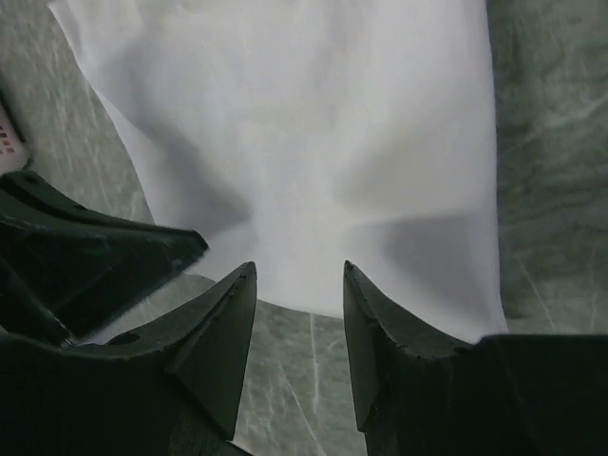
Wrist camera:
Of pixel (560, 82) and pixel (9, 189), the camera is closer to pixel (560, 82).
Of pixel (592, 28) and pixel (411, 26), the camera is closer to pixel (592, 28).
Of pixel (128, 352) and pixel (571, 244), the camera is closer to pixel (128, 352).
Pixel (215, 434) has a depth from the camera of eighty-nine millimetres.
